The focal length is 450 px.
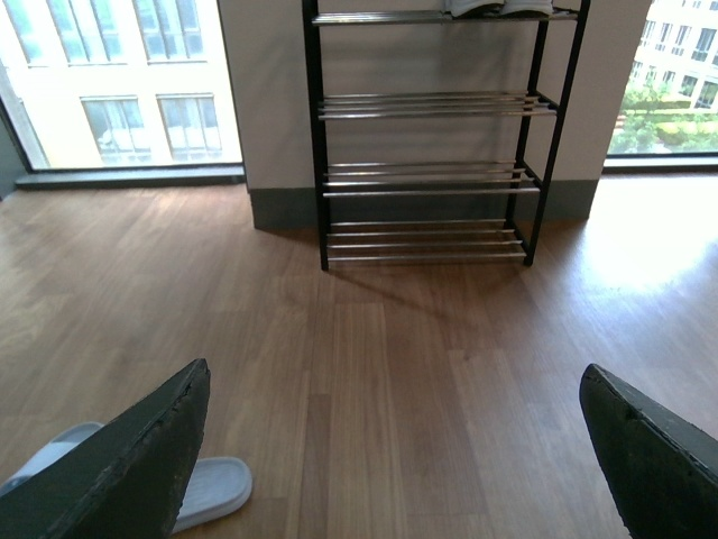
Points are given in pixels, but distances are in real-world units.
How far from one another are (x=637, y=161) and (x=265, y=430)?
1560 mm

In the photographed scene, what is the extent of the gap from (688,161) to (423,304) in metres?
1.28

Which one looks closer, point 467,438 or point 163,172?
point 467,438

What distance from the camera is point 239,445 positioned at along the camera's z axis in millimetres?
670

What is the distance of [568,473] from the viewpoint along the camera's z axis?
0.62 meters

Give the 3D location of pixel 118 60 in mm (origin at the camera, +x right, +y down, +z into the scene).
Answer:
(-803, -716, 1474)

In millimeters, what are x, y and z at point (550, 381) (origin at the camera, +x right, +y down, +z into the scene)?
(327, 182, 761)

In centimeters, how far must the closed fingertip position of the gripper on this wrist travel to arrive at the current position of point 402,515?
56.8

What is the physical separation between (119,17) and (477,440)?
1.61m

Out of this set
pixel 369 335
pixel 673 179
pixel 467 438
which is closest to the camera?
pixel 467 438

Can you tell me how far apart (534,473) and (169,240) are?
1024 millimetres

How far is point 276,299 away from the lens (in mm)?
973

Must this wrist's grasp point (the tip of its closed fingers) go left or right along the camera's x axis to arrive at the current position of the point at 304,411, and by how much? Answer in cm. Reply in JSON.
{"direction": "left", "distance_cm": 9.6}

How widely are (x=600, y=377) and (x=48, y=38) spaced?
74.11 inches

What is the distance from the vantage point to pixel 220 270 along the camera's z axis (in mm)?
1074

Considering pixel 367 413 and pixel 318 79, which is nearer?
pixel 367 413

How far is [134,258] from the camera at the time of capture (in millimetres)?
1123

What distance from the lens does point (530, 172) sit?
1149mm

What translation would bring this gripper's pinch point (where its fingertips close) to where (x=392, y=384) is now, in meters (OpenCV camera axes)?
(0.048, 0.165, 0.663)

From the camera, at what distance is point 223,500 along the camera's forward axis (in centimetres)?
57.7

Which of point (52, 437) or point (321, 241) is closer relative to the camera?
point (52, 437)

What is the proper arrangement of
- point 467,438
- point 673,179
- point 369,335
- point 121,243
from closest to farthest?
point 467,438, point 369,335, point 121,243, point 673,179

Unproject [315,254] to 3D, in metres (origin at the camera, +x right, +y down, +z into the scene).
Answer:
(-0.111, -0.052, 1.136)

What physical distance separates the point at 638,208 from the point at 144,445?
157.2 centimetres

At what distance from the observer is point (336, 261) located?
3.655 feet

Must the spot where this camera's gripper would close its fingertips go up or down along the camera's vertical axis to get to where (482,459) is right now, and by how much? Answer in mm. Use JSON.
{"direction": "down", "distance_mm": 246}

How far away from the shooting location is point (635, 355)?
808 mm
